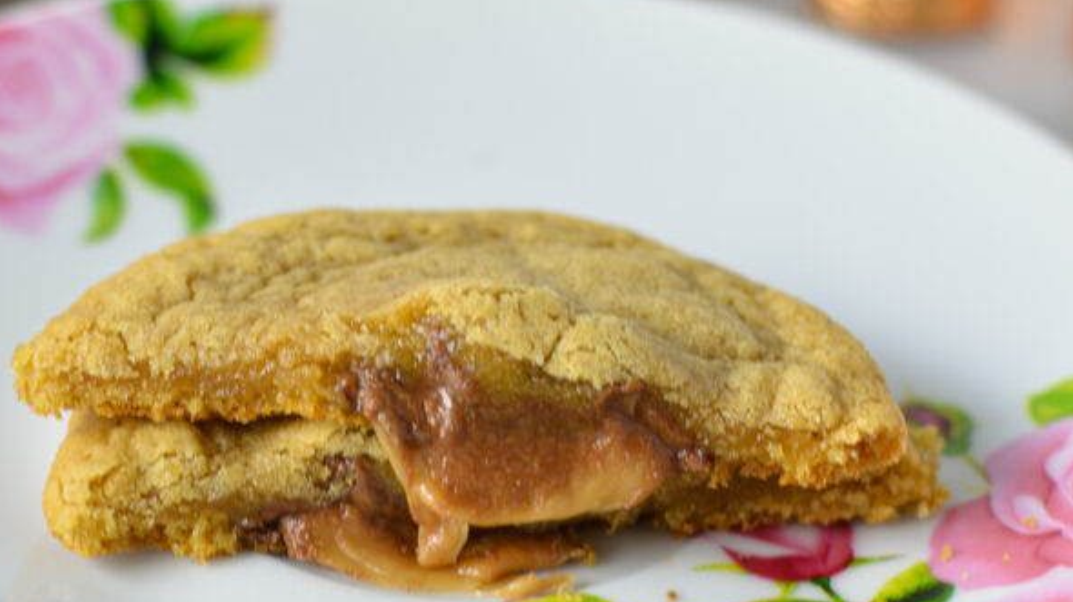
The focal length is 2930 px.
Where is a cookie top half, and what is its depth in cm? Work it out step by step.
Location: (482, 313)
Opposite edges: (51, 321), (877, 373)
Size in pixels = sqrt((877 - 51)^2 + (373 - 321)^2) = 828 px
Real size: about 8.3 cm
Distance = focal length * real size / size in pixels = 2930 * 8.3 / 828 = 29.4 cm
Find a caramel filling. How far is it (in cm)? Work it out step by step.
Location: (513, 450)
Opposite edges: (379, 439), (706, 461)
Size in pixels = sqrt((706 - 379)^2 + (461 - 439)^2) = 328 px
Real size: about 3.2 cm
Distance = focal length * real size / size in pixels = 2930 * 3.2 / 328 = 28.6 cm
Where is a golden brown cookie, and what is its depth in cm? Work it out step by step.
Location: (455, 397)
Opposite edges: (22, 390), (895, 404)
Size in pixels = sqrt((895 - 22)^2 + (404 - 390)^2) = 873 px
Real size: about 8.6 cm
Distance = focal length * real size / size in pixels = 2930 * 8.6 / 873 = 28.9 cm
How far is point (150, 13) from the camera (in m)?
0.36
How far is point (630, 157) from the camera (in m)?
0.35
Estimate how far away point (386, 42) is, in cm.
36.4
